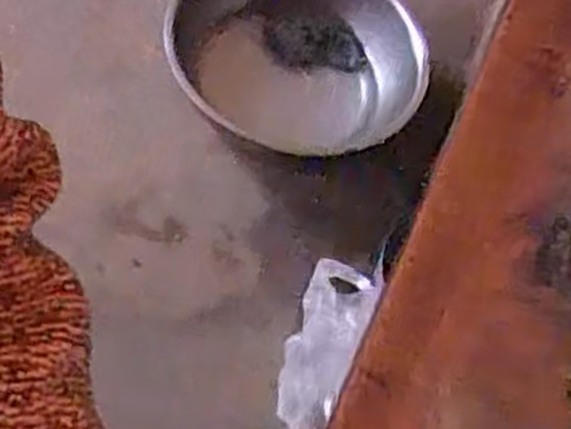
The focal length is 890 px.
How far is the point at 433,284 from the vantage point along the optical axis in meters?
0.394

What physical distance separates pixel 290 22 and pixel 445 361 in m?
0.874

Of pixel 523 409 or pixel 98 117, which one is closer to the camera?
pixel 523 409

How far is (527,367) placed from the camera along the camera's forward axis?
386mm

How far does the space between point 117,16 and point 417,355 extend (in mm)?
961

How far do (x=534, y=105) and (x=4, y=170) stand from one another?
266 mm

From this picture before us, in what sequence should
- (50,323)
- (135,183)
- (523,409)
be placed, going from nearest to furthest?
1. (50,323)
2. (523,409)
3. (135,183)

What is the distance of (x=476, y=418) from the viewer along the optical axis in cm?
37.1

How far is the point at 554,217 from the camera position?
1.380ft

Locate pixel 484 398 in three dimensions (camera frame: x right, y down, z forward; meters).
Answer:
(0.077, 0.072, 0.376)

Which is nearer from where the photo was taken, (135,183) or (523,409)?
(523,409)

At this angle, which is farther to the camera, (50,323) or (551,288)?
(551,288)

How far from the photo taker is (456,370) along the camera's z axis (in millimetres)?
380

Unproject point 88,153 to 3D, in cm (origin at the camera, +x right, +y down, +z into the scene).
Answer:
(-24.7, -7.5, 109.1)

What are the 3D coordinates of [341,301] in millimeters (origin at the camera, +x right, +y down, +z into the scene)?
(58, 92, 990)

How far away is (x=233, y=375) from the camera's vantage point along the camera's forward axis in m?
0.991

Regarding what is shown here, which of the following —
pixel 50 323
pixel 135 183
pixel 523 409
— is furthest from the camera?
pixel 135 183

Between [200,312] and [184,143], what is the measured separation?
0.223m

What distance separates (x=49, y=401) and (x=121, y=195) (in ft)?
2.550

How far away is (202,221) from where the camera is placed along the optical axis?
3.522 ft

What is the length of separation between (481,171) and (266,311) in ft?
2.094

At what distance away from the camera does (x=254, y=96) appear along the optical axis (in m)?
1.177

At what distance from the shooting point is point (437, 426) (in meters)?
0.366
